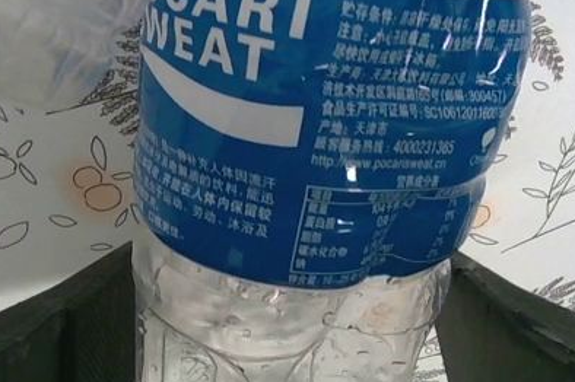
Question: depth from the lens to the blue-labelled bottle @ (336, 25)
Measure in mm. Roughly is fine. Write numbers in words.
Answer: Seventy-seven millimetres

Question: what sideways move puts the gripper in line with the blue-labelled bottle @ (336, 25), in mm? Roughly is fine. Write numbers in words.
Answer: Right by six millimetres

